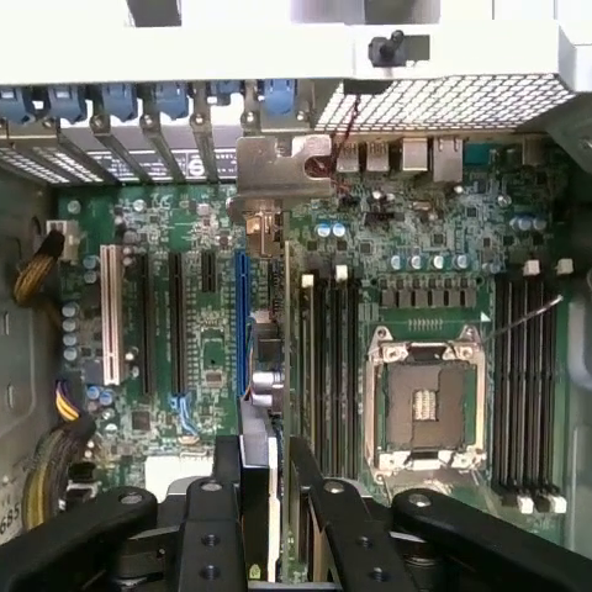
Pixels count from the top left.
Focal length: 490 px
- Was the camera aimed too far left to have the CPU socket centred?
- yes
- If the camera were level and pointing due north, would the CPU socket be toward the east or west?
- east
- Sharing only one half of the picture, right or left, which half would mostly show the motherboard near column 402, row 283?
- right
